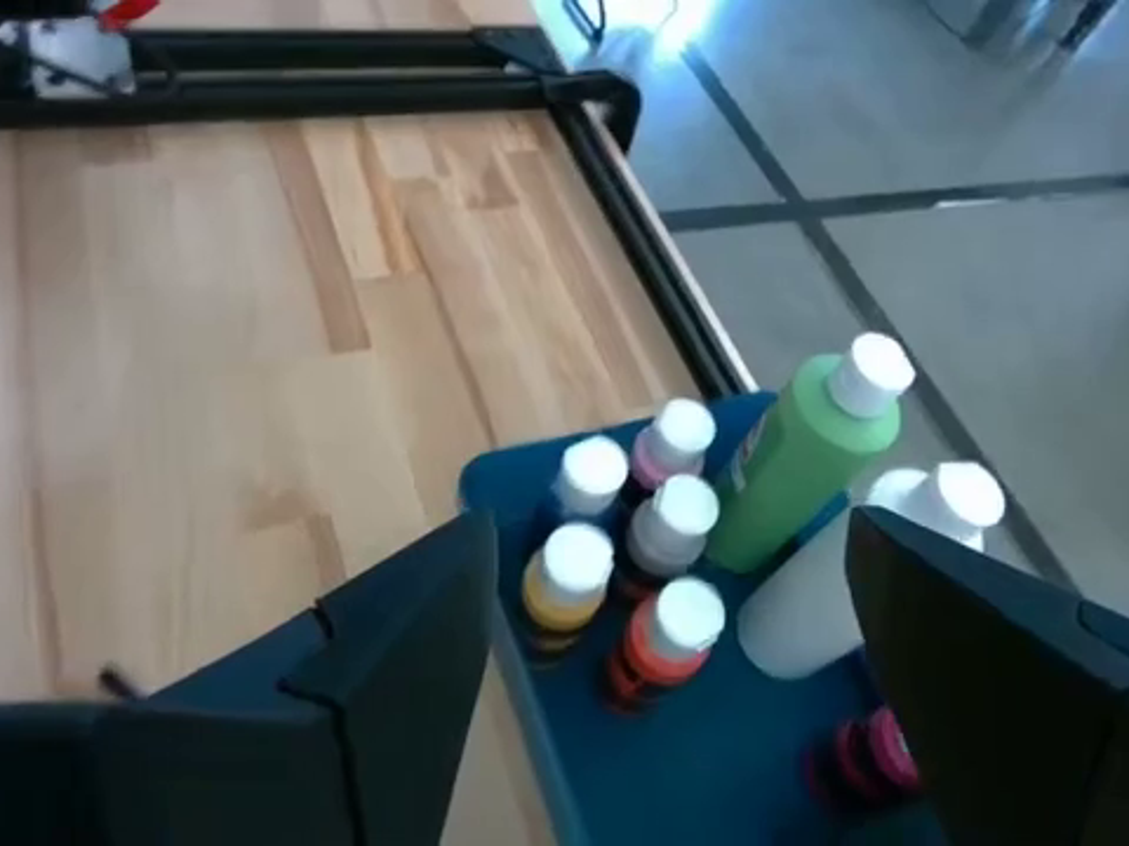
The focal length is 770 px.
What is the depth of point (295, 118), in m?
0.523
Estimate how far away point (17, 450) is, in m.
0.355
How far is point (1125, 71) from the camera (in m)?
3.069
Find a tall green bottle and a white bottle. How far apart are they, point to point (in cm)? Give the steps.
Tall green bottle: at (826, 426), depth ≈ 30.9 cm
White bottle: at (796, 630), depth ≈ 35.2 cm
Gap in the image plane ≈ 9.5 cm
Depth gap = 35.2 - 30.9 = 4.3 cm
Total distance = √(gap in the image plane² + depth gap²) = √(9.5² + 4.3²) = 10.4 cm
